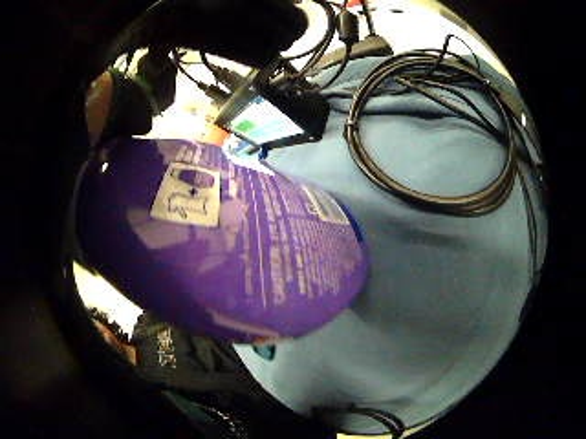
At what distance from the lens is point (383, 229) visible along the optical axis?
0.258 feet

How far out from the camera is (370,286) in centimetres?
7.5

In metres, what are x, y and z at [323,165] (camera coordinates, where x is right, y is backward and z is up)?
(0.024, -0.127, 0.044)

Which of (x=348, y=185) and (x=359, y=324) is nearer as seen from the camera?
(x=359, y=324)

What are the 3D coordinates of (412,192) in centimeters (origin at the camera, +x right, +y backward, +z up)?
(6.5, -6.3, 1.0)

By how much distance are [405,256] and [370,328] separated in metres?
0.05

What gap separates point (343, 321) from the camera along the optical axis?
0.08m

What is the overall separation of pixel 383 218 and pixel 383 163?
0.04m

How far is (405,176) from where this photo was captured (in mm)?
71

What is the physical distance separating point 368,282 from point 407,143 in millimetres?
97

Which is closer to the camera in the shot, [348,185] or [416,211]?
[416,211]

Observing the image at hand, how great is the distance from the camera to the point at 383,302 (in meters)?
0.07

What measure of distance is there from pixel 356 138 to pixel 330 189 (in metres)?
0.05

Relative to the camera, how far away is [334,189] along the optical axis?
4.40 inches

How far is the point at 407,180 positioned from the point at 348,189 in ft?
0.14

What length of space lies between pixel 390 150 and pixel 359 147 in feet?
0.08

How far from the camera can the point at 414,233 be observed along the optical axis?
0.06m

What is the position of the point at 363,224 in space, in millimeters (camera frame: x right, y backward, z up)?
(46, -90, -9)

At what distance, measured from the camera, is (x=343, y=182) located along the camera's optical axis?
0.350 ft

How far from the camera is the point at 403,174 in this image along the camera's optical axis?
0.07 meters
